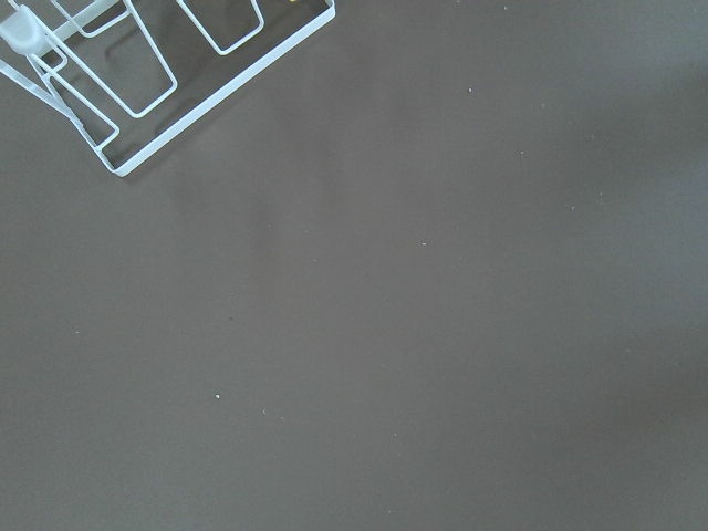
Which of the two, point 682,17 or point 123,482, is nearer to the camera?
point 123,482

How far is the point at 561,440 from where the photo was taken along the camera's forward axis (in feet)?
1.288

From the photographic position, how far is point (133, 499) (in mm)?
396

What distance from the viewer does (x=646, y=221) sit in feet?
1.335

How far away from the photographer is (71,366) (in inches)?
16.00

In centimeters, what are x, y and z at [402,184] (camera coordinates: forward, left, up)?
(41.4, -3.8, 6.8)

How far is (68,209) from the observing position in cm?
41.9

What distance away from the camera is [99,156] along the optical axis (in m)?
0.415

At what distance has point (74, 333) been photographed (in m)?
0.409

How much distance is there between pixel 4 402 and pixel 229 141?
273 millimetres

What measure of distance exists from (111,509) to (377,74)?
40.3cm

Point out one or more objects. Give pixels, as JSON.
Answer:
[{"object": "white wire rack", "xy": [133, 89]}]

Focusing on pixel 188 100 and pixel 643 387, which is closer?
pixel 643 387

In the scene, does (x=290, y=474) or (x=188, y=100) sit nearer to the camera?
(x=290, y=474)

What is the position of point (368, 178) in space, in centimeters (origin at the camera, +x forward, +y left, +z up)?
(41.5, -1.2, 7.3)

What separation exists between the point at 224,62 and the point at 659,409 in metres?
0.443

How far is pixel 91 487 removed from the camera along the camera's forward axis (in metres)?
0.397

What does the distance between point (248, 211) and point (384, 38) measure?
0.183 meters
